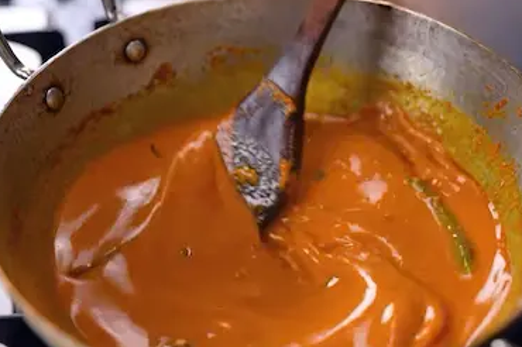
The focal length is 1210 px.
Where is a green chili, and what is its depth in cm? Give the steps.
Position in the image: (446, 223)
Opposite edges: (418, 178), (471, 270)
Span in pixels = √((471 − 418)² + (270 − 178)²) = 106 px
Actual span ≈ 5.0 cm
Depth = focal length × actual span ÷ span in pixels = 1210 × 5.0 ÷ 106 = 57.1 cm
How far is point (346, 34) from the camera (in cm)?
59.5
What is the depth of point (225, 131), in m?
0.586
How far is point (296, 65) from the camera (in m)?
0.558
